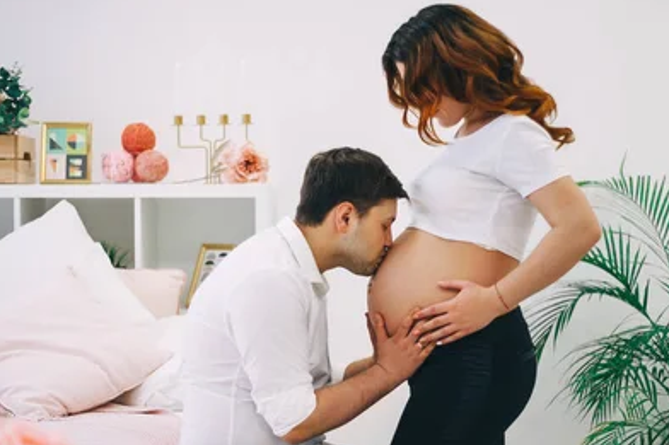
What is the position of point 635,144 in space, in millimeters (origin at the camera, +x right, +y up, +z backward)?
(993, 259, -3211)

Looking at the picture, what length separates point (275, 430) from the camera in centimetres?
166

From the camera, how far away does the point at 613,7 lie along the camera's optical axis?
127 inches

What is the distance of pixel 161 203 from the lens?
10.9ft

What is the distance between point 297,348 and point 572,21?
1.95 metres

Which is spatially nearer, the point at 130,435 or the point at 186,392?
the point at 186,392

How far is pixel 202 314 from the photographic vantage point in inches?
69.1

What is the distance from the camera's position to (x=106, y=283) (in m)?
2.76

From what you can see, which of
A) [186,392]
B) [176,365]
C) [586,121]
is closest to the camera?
[186,392]

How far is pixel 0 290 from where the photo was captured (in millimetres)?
2697

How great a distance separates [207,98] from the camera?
10.5 feet

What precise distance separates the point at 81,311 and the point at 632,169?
1.81 metres

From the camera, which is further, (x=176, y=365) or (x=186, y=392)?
(x=176, y=365)

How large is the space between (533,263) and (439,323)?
210mm

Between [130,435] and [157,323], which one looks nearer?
[130,435]

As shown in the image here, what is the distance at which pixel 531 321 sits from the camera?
315 cm

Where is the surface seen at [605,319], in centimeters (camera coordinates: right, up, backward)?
(89, -32, -320)

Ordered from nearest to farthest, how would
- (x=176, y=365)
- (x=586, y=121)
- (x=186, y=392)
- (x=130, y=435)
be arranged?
(x=186, y=392) < (x=130, y=435) < (x=176, y=365) < (x=586, y=121)

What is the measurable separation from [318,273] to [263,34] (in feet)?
5.34

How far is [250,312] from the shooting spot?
5.46 ft

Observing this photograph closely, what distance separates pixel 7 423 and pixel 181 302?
2.11 m

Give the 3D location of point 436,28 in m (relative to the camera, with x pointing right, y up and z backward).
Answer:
(0.19, 0.37, -1.88)

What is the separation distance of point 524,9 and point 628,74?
40cm
